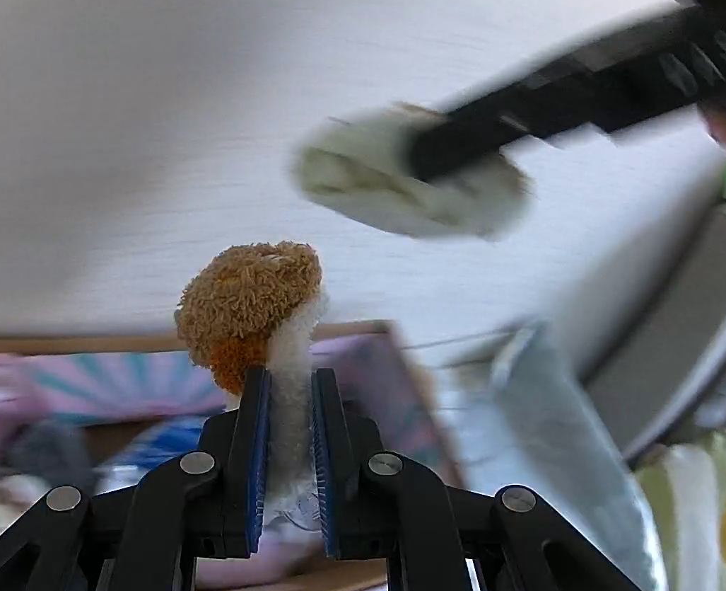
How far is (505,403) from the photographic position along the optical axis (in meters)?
0.468

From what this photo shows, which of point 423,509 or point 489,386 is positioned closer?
point 423,509

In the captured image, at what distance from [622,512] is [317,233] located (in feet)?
1.435

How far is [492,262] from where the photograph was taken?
0.357 metres

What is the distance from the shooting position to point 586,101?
0.115m

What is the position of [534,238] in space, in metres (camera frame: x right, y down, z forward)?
(0.153, -0.050, 0.362)

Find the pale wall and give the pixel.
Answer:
[77, 50]

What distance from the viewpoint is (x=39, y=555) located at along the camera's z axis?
0.147 feet

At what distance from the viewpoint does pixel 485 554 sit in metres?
0.067

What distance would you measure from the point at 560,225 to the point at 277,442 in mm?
349

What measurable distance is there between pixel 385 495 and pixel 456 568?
0.84 inches

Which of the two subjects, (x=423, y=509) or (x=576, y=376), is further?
(x=576, y=376)

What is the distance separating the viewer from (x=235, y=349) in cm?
13.5

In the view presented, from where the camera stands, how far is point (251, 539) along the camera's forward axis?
6.5 centimetres

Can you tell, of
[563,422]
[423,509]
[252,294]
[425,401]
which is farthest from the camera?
[563,422]

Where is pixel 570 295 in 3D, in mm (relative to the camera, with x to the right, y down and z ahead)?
(241, -1, 462)

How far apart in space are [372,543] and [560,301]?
45.4 centimetres

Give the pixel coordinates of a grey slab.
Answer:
(714,319)

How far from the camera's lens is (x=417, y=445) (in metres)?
0.318

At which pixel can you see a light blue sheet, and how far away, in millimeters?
(537, 425), 445 millimeters
